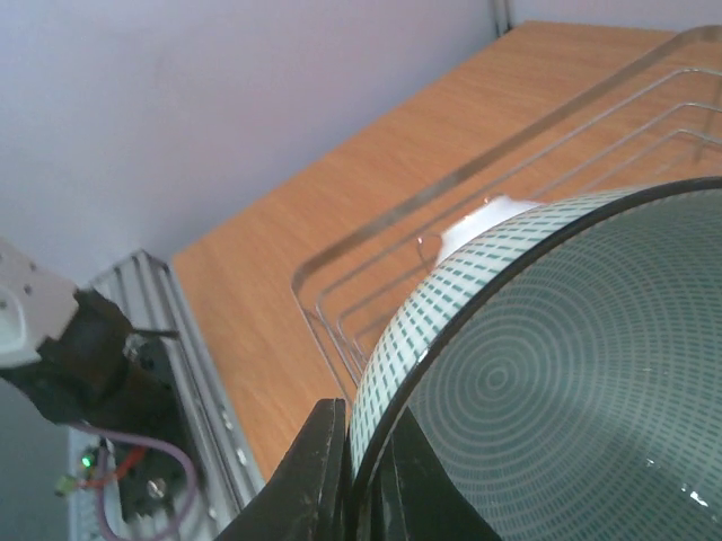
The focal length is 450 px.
> depth of point (296,148)
A rough figure will do. Spell it out.
Seventy-two centimetres
> Depth of point (581,135) from the viewer? A rough figure will do. Spell it out.
Forty-nine centimetres
> If you measured from the camera, would point (395,268) or point (156,324) be closer?
Point (395,268)
> Camera distance of point (160,458)? A rough figure will do. Spell it out.
Thirty-eight centimetres
> For this image, determine the depth of point (133,296). A rough figure will do. Spell it out.
Sixty centimetres
> Could you estimate how far point (187,30) is from the camera? A rough figure will do. Spell it out.
Fifty-seven centimetres
> Measure how far point (296,148) and point (187,30) are from each other. A rough figure will do. Spell it out.
Twenty-two centimetres
